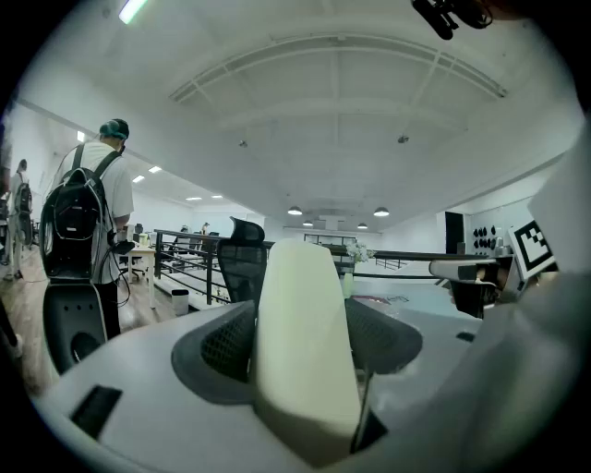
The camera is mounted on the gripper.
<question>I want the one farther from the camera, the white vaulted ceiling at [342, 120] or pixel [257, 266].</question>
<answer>white vaulted ceiling at [342, 120]</answer>
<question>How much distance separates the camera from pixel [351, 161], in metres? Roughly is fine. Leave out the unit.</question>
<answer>3.26</answer>
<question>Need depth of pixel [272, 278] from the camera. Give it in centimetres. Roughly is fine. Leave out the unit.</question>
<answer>10</answer>
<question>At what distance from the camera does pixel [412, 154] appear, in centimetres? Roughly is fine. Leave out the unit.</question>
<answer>243</answer>
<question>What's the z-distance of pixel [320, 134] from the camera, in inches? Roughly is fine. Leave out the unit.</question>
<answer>102</answer>
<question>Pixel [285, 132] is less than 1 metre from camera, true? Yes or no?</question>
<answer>No.</answer>
